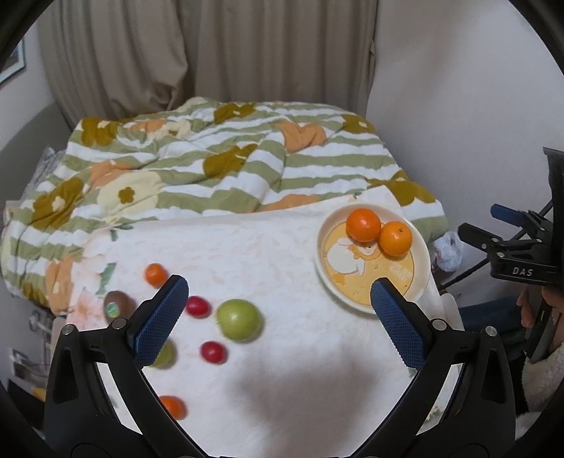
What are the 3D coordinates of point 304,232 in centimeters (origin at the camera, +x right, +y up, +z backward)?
(4.0, -2.8, -36.4)

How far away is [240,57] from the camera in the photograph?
1023 mm

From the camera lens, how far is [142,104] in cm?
100.2

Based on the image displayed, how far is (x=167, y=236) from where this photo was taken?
345mm

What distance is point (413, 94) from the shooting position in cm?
76.5

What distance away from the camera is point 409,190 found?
1.860 ft

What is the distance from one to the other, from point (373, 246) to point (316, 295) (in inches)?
5.11

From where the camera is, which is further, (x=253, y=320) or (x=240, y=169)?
(x=240, y=169)

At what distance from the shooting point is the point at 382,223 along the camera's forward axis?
1.201 feet

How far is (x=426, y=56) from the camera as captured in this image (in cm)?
58.6

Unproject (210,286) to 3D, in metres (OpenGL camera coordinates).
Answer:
(-0.102, -0.104, -0.294)

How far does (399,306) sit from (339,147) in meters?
0.861

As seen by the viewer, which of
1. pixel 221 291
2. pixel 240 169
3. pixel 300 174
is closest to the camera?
pixel 221 291

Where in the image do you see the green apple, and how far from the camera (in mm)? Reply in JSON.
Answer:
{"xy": [240, 320], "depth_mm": 225}

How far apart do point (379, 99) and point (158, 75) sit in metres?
1.280

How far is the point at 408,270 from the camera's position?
1.011 feet

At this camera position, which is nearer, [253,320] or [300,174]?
[253,320]

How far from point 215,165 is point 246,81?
2.613 ft
